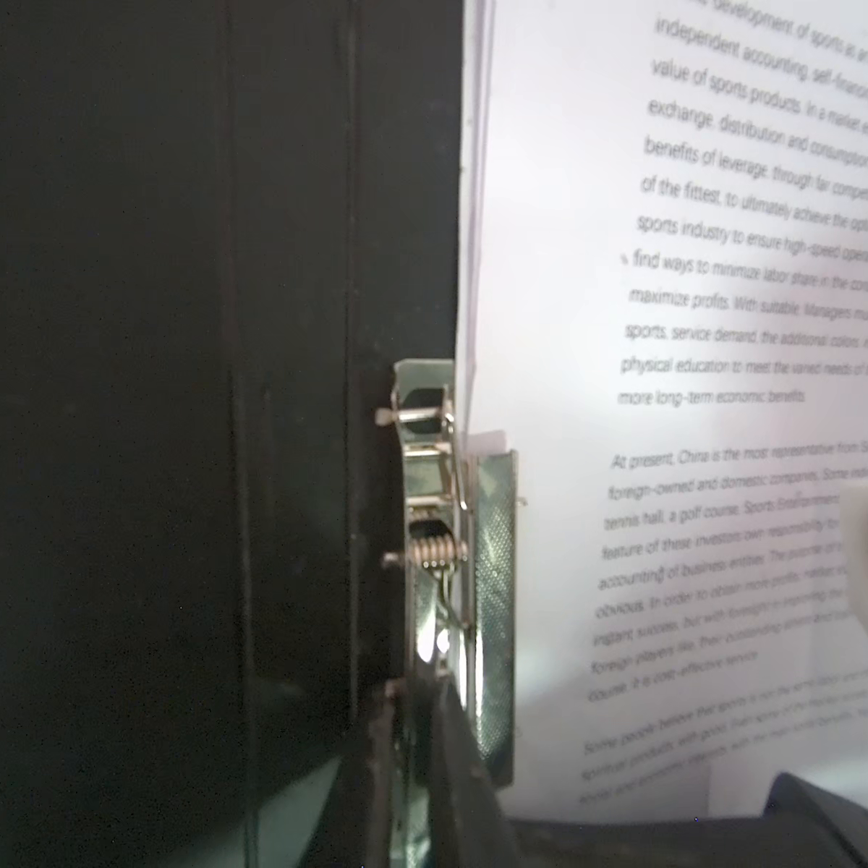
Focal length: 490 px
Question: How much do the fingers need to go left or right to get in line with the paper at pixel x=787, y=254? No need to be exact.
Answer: Right: 9 centimetres.

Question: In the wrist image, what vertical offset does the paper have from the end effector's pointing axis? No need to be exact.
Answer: Up: 7 centimetres.

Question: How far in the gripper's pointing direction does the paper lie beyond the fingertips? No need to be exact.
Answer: 5 centimetres.

